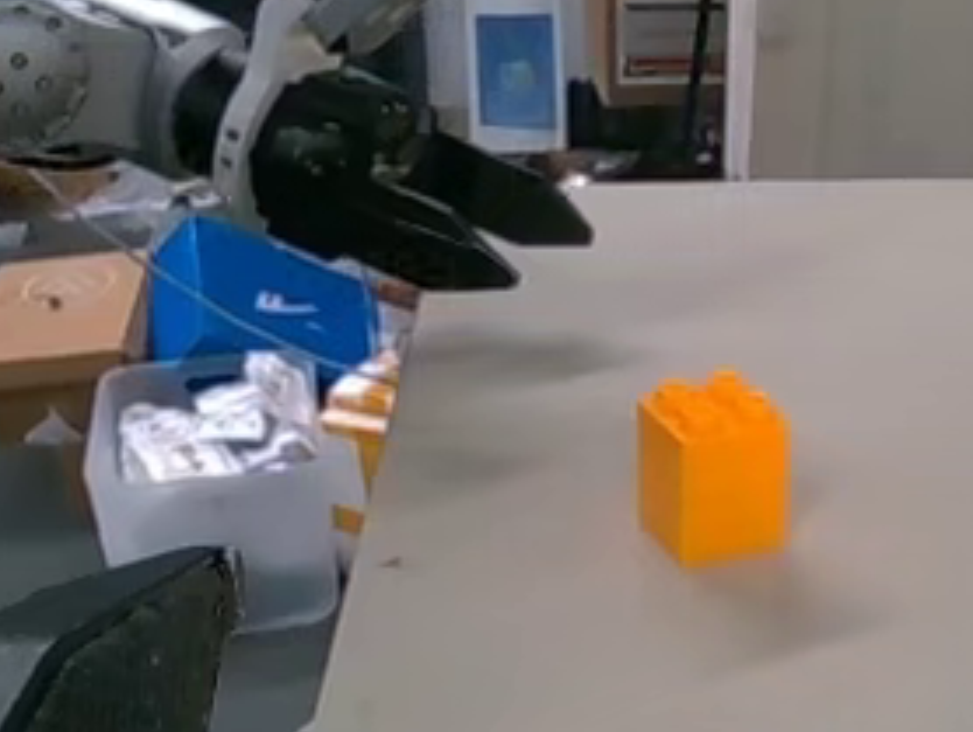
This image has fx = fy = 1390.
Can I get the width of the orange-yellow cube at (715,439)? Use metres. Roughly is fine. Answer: 0.04 metres
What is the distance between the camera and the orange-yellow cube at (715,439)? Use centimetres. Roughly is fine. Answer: 35 centimetres
